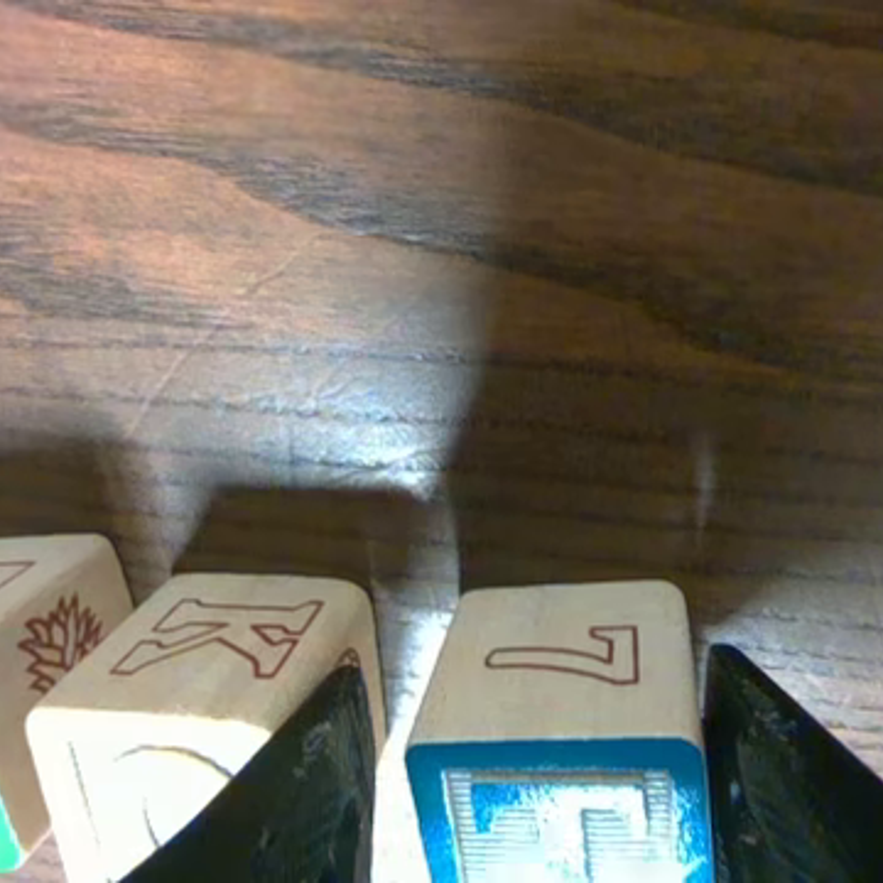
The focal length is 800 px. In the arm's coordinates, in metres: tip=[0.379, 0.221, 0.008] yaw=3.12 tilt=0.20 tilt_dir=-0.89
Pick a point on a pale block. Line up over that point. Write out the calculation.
Pale block: at (163, 714)
Going straight down, the gripper lands at: (515, 730)
Gap right in the image ≈ -0.036 m
Gap up in the image ≈ 0.008 m
Image right, in the arm's axes = (cos(yaw), sin(yaw)) = (cos(3.12), sin(3.12)) = (-1.000, 0.022)
Image up, in the arm's axes = (-sin(yaw), cos(yaw)) = (-0.022, -1.000)
Move = gap right · image right + gap up · image up = -0.036 · (-1.000, 0.022) + 0.008 · (-0.022, -1.000) = (0.036, -0.009) m
Target = tip + move = (0.379, 0.221) + (0.036, -0.009) = (0.415, 0.212) m
Length of the move = √(0.036² + (-0.009)²) = 0.037 m
Lined up before moving (within 0.02 m)? 0.037 ≥ 0.02, so no
